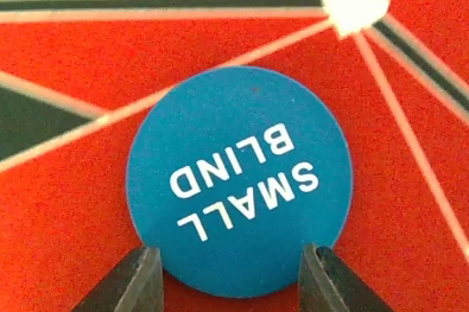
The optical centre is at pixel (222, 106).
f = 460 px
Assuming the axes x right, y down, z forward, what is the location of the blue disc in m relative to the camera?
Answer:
(0.004, 0.014, 0.096)
